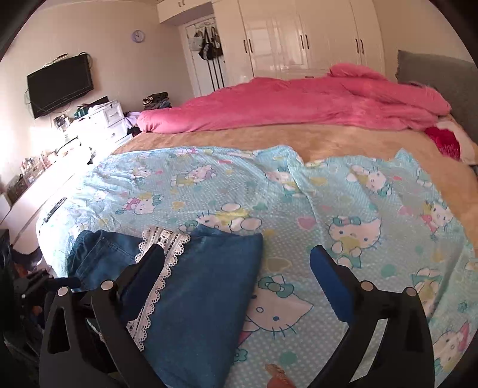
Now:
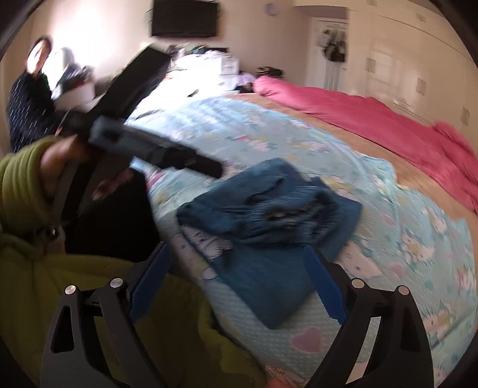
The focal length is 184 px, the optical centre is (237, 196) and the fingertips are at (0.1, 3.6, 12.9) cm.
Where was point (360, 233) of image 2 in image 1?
[270, 270]
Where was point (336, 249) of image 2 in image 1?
[242, 309]
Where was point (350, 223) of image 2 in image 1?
[251, 268]
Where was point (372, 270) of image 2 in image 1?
[297, 310]
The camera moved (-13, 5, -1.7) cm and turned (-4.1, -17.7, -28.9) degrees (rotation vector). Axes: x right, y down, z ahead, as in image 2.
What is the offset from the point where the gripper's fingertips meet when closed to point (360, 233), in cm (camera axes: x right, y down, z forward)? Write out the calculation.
In image 1: (270, 270)
Lens distortion: too large to triangulate
Estimated depth ~ 23.3 cm
Right of the camera ~ 19.1 cm
Down from the camera ~ 5.8 cm
Offset = (right, down, depth) - fingertips = (19.1, 5.8, 23.3) - (0.1, 3.6, 12.9) = (19.0, 2.2, 10.4) cm
Between the fingers? no
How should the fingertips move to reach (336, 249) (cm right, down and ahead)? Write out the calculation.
In image 1: (242, 309)
Lens distortion: too large to triangulate
Estimated depth ~ 20.2 cm
Right of the camera ~ 12.6 cm
Down from the camera ~ 6.7 cm
Offset = (right, down, depth) - fingertips = (12.6, 6.7, 20.2) - (0.1, 3.6, 12.9) = (12.5, 3.1, 7.3) cm
Between the fingers? no
